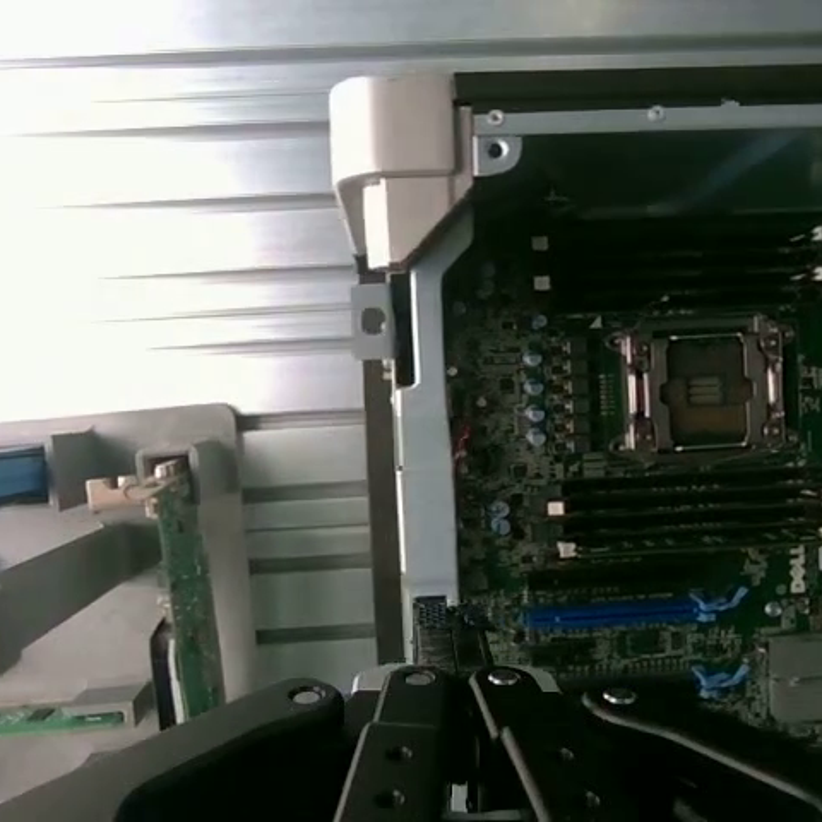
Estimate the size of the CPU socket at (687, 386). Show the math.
True span ≈ 8.5 cm
Opposite edges: (626, 387), (782, 385)
Span in the image = √((782 − 626)² + (387 − 385)²) = 156 px
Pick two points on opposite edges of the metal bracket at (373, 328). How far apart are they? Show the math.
True span ≈ 2.4 cm
Opposite edges: (373, 283), (373, 358)
Span in the image = 358 − 283 = 75 px
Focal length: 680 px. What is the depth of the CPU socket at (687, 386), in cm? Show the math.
Depth = focal length × true span ÷ span in the image = 680 × 8.5 ÷ 156 = 37.1 cm
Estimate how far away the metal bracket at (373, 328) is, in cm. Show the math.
Depth = focal length × true span ÷ span in the image = 680 × 2.4 ÷ 75 = 21.8 cm
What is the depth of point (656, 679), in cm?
36.3
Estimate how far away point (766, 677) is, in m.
0.36
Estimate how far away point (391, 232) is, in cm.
20.6
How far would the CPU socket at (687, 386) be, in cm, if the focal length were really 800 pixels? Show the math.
Depth = focal length × true span ÷ span in the image = 800 × 8.5 ÷ 156 = 43.6 cm
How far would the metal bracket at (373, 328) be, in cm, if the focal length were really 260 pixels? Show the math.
Depth = focal length × true span ÷ span in the image = 260 × 2.4 ÷ 75 = 8.3 cm
